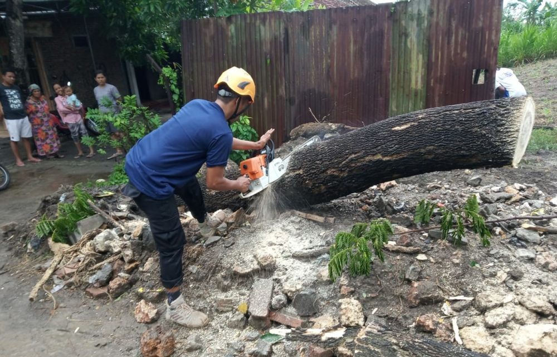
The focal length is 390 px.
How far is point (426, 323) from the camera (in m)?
2.543
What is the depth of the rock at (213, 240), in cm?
386.7
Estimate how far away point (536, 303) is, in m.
2.467
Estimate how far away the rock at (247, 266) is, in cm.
342.8
